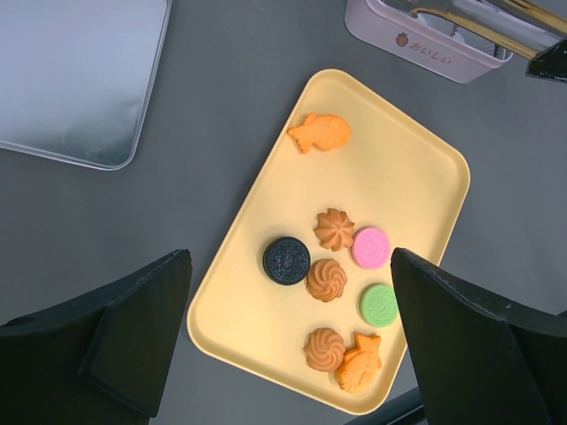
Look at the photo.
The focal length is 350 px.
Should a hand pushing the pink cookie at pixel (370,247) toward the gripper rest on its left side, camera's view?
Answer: no
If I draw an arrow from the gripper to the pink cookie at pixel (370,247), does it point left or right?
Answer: right
